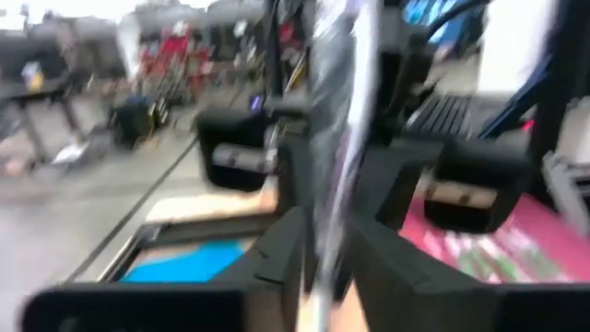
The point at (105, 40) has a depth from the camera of 402.4 cm.
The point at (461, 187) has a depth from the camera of 16.8 cm.
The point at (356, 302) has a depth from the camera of 39.4 cm.
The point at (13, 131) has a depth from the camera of 335.0 cm.
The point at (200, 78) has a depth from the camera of 452.0 cm.
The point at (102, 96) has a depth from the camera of 404.1 cm.
